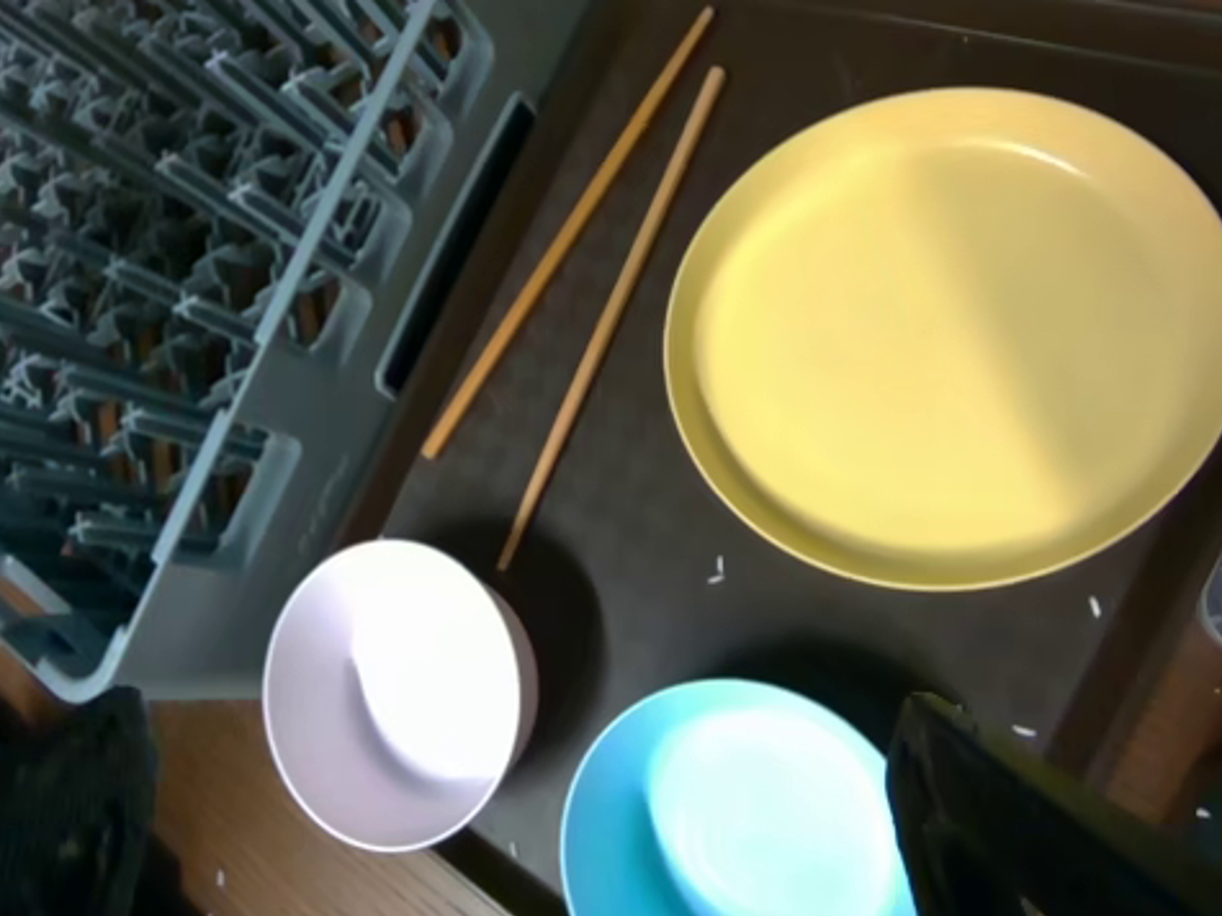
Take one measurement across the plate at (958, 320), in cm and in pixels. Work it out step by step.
Actual size ≈ 18.6 cm
Opposite edges: (957, 88), (957, 590)
Size in pixels = 590 − 88 = 502 px
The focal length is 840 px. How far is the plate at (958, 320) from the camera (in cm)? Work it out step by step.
Depth = focal length × actual size / size in pixels = 840 × 18.6 / 502 = 31.1 cm
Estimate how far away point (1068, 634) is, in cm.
27.7
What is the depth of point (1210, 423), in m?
0.27
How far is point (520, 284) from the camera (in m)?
0.39
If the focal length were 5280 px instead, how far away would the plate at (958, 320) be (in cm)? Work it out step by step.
Depth = focal length × actual size / size in pixels = 5280 × 18.6 / 502 = 195.6 cm
